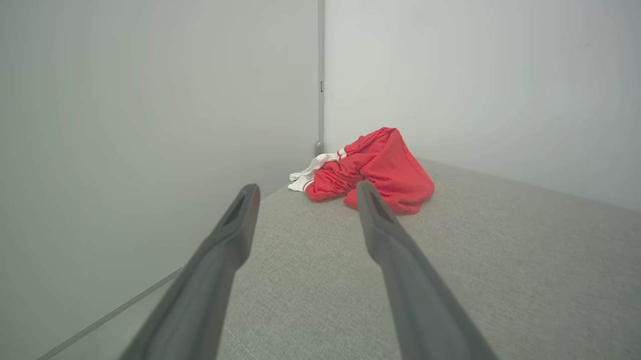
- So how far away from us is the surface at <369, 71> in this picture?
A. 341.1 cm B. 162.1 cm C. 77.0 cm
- C. 77.0 cm
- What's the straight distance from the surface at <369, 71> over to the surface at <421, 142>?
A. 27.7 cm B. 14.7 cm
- A. 27.7 cm
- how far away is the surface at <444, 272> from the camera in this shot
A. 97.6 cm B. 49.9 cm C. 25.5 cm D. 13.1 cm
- C. 25.5 cm
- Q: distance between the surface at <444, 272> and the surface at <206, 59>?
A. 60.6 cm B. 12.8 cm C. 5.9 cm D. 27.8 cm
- A. 60.6 cm
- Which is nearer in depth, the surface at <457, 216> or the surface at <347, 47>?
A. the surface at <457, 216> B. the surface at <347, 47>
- A. the surface at <457, 216>
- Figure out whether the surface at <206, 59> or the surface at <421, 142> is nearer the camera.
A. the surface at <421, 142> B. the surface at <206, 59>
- B. the surface at <206, 59>
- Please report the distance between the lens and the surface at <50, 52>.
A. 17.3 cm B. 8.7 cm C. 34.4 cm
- C. 34.4 cm
